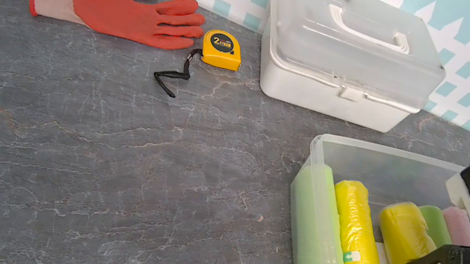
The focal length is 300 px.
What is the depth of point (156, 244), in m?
0.310
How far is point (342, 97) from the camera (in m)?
0.463
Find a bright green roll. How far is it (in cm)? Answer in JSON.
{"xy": [308, 251], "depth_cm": 31.5}
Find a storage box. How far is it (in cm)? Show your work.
Pixel: (350, 56)
Opposite edges: (267, 23), (431, 92)
Span in pixels = sqrt((431 - 267)^2 + (92 - 23)^2) = 178 px
Actual span: about 26.6 cm
Depth = focal length * actual span / span in pixels = 300 * 26.6 / 178 = 44.8 cm
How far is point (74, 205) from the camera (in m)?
0.298
